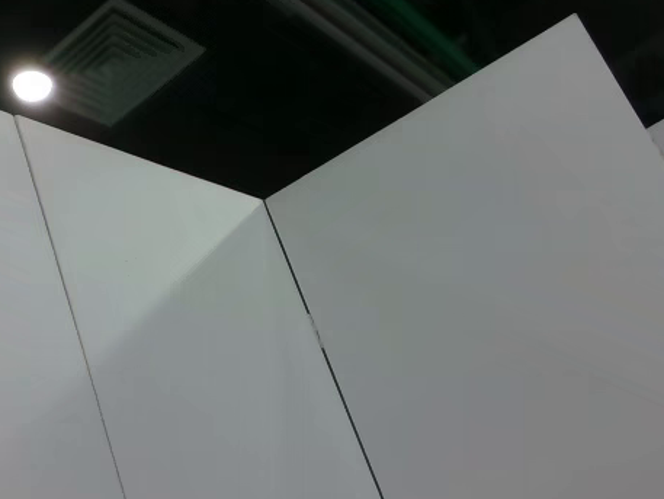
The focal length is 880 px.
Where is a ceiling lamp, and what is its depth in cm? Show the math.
Position in the image: (31, 85)
Edge pixels: (12, 86), (53, 86)
Size in pixels = 53 - 12 = 41 px
True size ≈ 13.6 cm
Depth = focal length · true size / size in pixels = 880 · 13.6 / 41 = 291.9 cm
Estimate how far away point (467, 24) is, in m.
3.99
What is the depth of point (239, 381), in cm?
81.0
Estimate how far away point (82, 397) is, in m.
0.63
